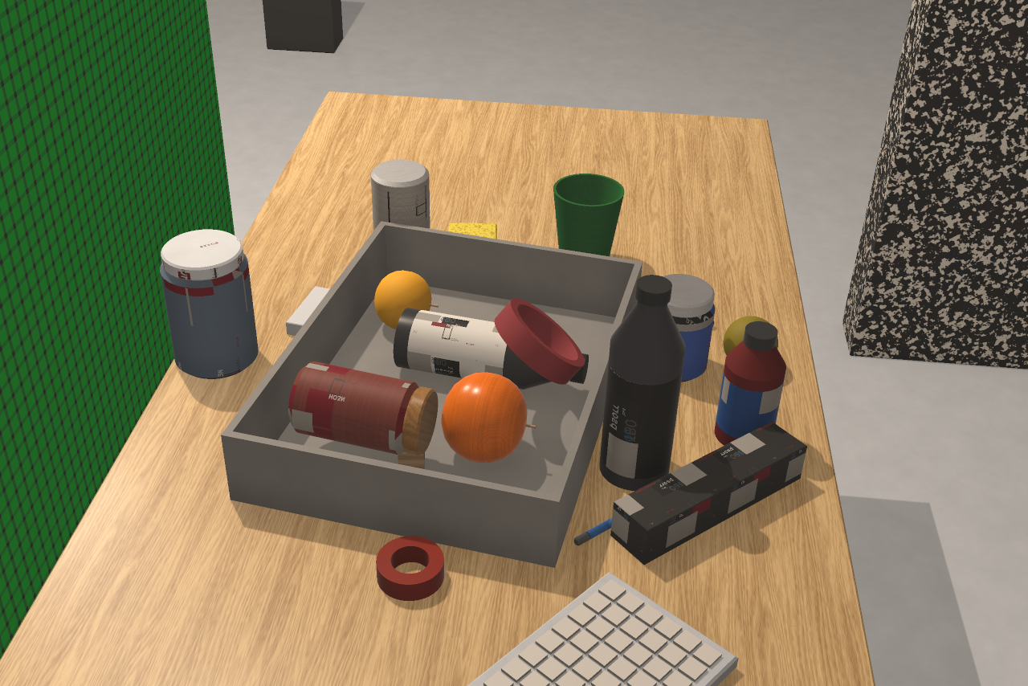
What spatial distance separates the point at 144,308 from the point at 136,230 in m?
0.114

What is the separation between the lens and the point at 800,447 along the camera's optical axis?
1.086 meters

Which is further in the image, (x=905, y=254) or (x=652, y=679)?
(x=905, y=254)

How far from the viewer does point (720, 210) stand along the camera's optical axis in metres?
1.548

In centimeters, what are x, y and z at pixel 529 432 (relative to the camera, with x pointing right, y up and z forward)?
(1.5, -8.7, 115.3)

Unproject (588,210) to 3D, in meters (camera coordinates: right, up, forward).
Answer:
(0.084, 0.150, 1.344)

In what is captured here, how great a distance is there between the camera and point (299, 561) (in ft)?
3.306

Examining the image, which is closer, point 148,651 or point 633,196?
point 148,651

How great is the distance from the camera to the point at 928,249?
2.413 m

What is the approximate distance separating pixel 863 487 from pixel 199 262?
148.3 cm

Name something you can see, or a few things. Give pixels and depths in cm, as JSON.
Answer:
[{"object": "bottle", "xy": [750, 384], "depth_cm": 109.7}]

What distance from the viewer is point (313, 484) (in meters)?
1.029

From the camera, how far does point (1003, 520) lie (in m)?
2.159

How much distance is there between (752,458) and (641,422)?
0.363 ft

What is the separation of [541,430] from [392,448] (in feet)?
0.555

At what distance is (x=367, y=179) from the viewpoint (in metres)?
1.592

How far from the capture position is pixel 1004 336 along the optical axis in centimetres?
251.1

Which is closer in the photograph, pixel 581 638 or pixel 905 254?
pixel 581 638
